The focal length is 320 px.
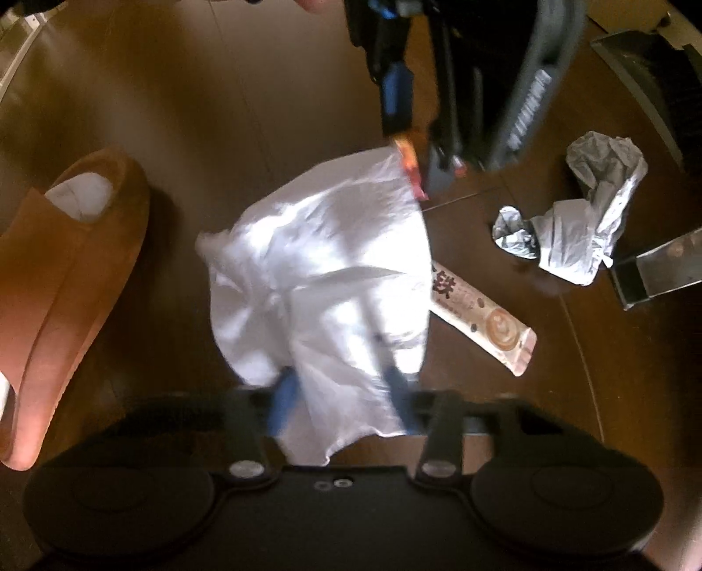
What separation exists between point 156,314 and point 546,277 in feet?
0.812

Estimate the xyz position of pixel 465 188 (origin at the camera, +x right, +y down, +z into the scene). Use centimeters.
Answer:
(7.8, -7.1, 19.0)

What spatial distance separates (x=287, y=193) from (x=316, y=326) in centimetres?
6.1

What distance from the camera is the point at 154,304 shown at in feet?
0.586

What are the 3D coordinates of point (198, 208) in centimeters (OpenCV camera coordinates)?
(-9.1, -5.8, 18.9)

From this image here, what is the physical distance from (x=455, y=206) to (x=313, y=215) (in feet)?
0.327

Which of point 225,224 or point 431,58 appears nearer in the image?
point 225,224

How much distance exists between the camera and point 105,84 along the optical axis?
0.216 m

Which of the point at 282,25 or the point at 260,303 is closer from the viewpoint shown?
the point at 260,303

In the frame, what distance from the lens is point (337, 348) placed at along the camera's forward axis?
0.427 feet

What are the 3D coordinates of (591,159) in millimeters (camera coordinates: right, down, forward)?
(184, -103, 172)

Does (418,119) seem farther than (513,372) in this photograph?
Yes

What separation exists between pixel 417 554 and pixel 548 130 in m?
0.288

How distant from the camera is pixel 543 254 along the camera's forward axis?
17.1 cm

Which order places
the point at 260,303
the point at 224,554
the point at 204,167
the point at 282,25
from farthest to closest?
the point at 282,25 > the point at 204,167 > the point at 260,303 > the point at 224,554

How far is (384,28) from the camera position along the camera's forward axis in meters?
0.119

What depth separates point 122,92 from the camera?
0.694 feet

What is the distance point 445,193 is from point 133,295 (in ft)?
0.686

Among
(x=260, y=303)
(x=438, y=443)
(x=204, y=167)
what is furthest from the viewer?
(x=204, y=167)

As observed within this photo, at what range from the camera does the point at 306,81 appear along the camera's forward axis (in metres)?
0.205

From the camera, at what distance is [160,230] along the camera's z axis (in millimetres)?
187

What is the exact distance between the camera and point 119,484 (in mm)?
44

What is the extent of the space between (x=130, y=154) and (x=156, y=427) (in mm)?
226
